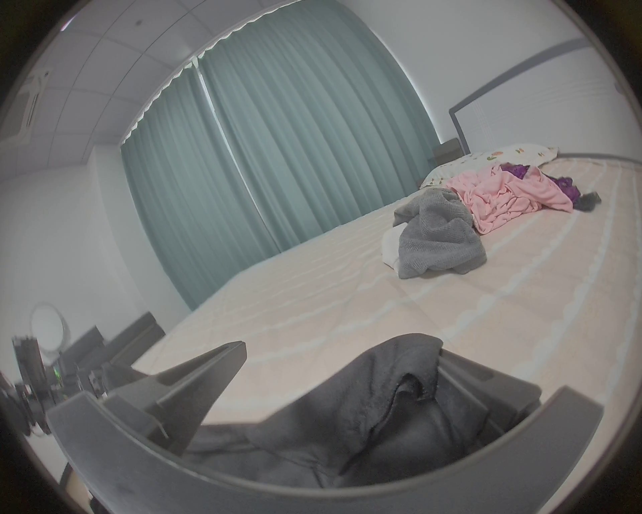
In this image, which is closer: the spot at pixel 225,208 or the spot at pixel 223,296? -> The spot at pixel 223,296.
Distance, the spot at pixel 223,296 to the spot at pixel 357,165? -> 1.30 meters.
What distance is the spot at pixel 222,127 from the camera at? -> 1.22 meters.
What's the distance from my viewpoint to the spot at pixel 357,165? -> 1.27 meters.
